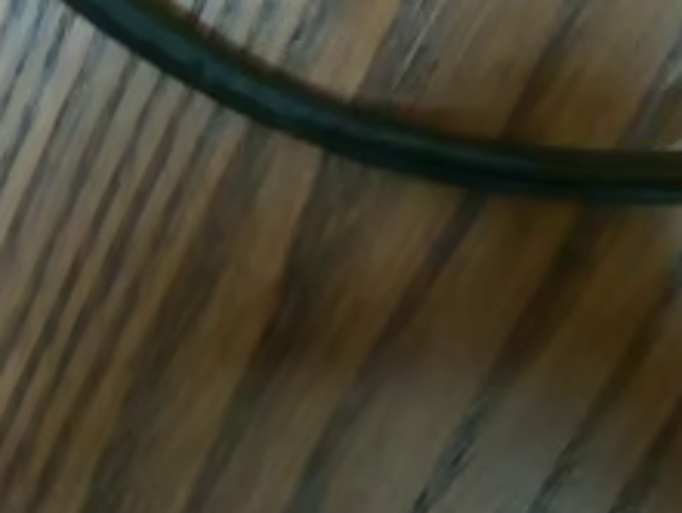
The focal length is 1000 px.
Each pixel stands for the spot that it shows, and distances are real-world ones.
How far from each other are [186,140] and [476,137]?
0.03 meters

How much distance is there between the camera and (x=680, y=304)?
97mm

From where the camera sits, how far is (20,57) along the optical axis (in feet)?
0.30

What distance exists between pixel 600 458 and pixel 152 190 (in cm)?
5.3

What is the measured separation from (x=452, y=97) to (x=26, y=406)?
0.05 m

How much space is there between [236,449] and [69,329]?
0.02 m

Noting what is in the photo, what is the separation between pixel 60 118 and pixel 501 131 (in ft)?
0.13

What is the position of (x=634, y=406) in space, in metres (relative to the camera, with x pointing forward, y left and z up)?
(0.101, -0.030, -0.015)

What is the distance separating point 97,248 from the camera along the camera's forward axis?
98 mm

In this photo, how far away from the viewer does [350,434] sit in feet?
0.34

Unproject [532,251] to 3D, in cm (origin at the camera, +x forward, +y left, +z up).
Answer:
(9.6, -1.8, 0.0)

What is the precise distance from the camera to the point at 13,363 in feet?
0.33

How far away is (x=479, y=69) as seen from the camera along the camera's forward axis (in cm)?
9.1

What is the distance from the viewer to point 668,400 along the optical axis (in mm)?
100

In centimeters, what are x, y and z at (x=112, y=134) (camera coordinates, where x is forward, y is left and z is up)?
(9.4, 2.1, 1.1)

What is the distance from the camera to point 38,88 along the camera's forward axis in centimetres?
9.3

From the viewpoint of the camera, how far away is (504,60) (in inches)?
3.55
